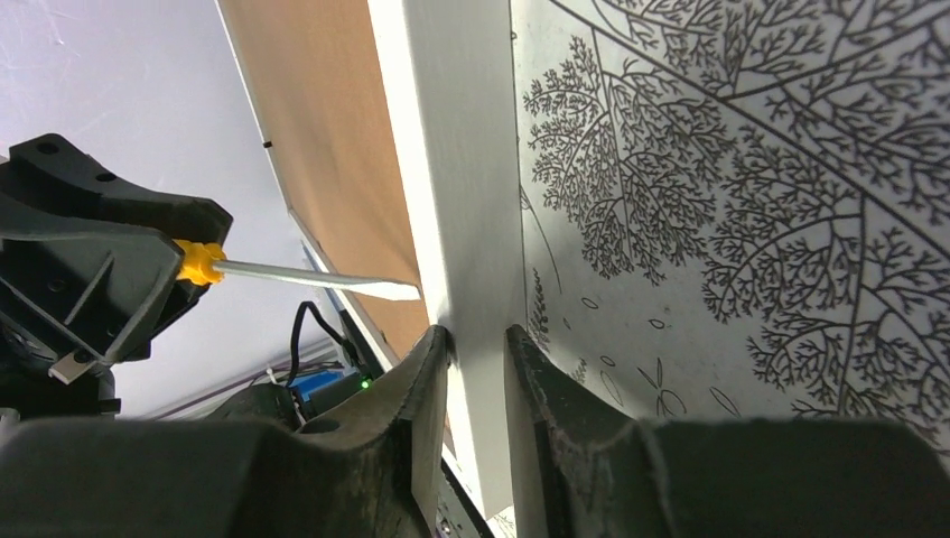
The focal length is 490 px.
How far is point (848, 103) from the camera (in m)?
0.06
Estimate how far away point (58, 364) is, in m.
0.21
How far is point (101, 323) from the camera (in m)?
0.21
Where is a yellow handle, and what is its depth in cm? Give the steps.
Position in the image: (203, 252)
Edges: (196, 284), (201, 243)
Apparent size = sqrt((201 - 196)^2 + (284 - 243)^2) = 41 px
Real size: about 1.7 cm
Distance = focal length * real size / apparent size = 490 * 1.7 / 41 = 20.3 cm
